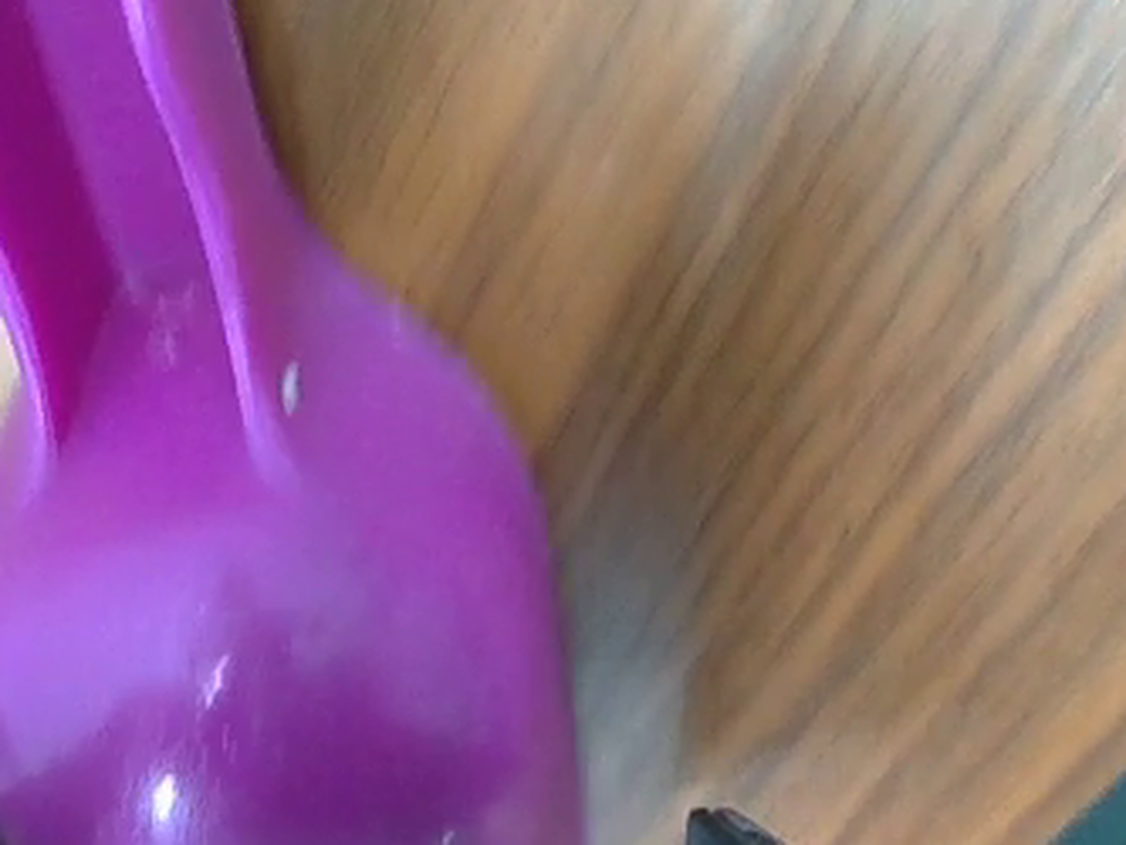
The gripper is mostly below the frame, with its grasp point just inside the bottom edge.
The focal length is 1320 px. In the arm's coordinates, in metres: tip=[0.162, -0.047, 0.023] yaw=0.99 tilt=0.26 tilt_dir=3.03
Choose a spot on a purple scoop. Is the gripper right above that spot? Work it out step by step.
Purple scoop: pixel (245, 704)
Where the gripper would land: (361, 830)
Offset right in the image ≈ -0.006 m
Offset up in the image ≈ 0.037 m
Image right, in the arm's axes = (cos(yaw), sin(yaw)) = (cos(0.99), sin(0.99)) = (0.549, 0.836)
Image up, in the arm's axes = (-sin(yaw), cos(yaw)) = (-0.836, 0.549)
Move = offset right × image right + offset up × image up = -0.006 × (0.549, 0.836) + 0.037 × (-0.836, 0.549) = (-0.034, 0.015) m
Goal = tip + move = (0.162, -0.047) + (-0.034, 0.015) = (0.128, -0.032) m
Length of the move = √((-0.034)² + 0.015²) = 0.037 m
Lined up (within 0.02 m)? 0.037 ≥ 0.02, so no
